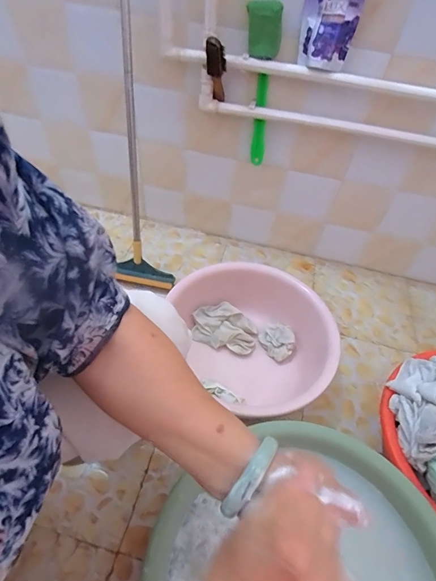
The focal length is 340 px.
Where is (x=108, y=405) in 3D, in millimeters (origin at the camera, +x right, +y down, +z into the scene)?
(-103, 108, 322)

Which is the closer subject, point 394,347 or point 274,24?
point 274,24

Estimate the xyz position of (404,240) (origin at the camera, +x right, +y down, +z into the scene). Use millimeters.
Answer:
(543, -144, 1002)

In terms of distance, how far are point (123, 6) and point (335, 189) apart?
648 mm

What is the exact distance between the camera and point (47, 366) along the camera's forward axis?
0.936 ft

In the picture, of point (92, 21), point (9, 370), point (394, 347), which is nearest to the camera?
point (9, 370)

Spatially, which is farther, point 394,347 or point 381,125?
point 394,347

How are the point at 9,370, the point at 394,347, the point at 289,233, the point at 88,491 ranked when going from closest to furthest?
the point at 9,370 < the point at 88,491 < the point at 394,347 < the point at 289,233

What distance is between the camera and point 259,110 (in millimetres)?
818

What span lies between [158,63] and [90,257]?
67.6 cm

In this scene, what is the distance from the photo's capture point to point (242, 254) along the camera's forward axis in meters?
1.131

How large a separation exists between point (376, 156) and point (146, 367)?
2.668 feet

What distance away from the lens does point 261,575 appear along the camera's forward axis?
23.3 cm

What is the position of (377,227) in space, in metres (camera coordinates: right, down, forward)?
(0.468, -0.185, 1.007)

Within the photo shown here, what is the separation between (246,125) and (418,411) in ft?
2.392

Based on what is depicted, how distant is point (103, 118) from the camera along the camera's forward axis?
2.930 ft

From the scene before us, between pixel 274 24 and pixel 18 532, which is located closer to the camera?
pixel 18 532

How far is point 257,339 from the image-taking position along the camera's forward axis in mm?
909

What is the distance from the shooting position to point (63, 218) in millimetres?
261

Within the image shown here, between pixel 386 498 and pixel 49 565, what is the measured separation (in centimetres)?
57.8

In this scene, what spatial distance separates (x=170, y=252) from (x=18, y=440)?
0.900 meters

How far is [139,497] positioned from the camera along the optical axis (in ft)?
2.172

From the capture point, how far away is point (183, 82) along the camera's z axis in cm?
80.7
